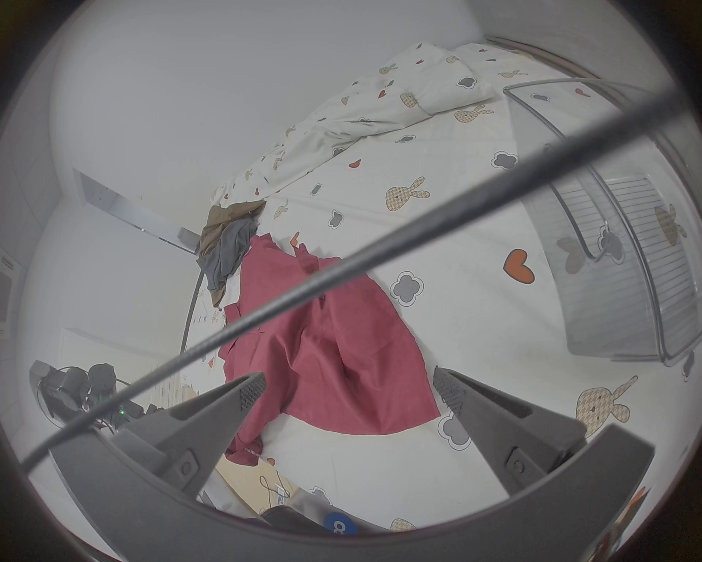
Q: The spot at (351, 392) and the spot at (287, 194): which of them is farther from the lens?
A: spot at (287, 194)
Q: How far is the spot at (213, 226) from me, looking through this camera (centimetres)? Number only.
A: 69
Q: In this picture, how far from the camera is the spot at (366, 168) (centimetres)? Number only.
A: 41
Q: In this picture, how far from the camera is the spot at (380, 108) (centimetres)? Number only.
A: 38
